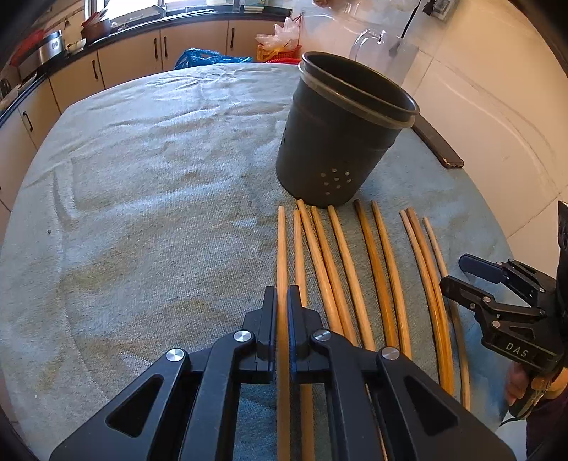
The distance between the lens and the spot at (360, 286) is 147 mm.
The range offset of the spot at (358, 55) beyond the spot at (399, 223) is 119 mm.
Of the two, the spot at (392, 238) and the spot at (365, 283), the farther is the spot at (392, 238).
